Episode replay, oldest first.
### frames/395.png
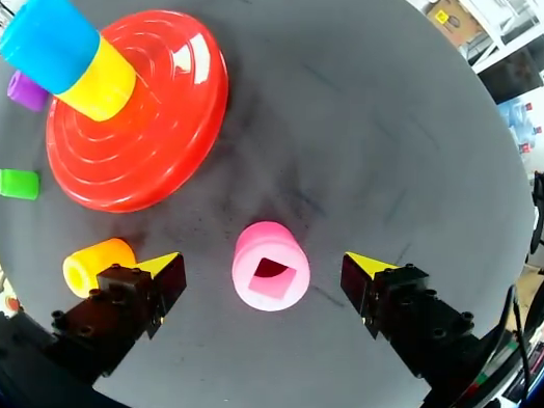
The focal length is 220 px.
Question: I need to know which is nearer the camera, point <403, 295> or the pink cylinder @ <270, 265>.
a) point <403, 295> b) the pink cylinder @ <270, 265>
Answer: a

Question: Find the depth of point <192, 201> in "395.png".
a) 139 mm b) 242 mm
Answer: a

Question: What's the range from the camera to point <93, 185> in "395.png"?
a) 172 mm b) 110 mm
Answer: b

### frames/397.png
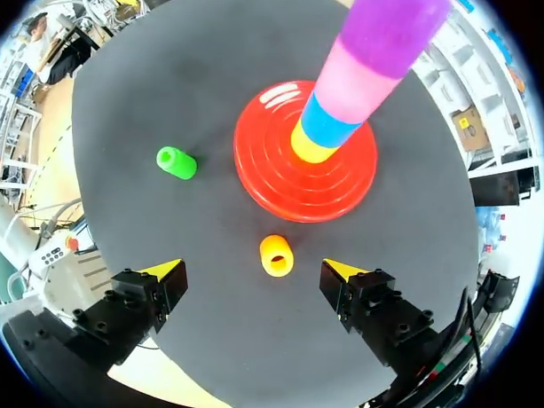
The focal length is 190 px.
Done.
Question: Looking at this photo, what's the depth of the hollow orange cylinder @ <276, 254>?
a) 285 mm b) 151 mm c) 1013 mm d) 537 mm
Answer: b

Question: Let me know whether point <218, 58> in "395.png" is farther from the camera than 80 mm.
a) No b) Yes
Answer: b

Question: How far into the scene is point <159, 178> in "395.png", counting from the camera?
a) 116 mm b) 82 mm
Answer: a

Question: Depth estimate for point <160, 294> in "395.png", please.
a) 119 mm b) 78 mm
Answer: b

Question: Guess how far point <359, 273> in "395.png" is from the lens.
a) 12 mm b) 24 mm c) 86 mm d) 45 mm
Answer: c

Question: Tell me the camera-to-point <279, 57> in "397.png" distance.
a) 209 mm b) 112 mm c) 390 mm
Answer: a

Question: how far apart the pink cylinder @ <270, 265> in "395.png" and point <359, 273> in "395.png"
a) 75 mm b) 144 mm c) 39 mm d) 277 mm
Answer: c

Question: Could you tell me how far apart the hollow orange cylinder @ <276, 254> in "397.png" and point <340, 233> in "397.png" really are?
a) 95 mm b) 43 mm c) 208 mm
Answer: a

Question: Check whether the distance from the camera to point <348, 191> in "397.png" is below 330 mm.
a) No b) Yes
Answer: b

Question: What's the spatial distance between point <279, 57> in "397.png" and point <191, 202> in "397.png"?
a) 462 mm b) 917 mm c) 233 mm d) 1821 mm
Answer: c

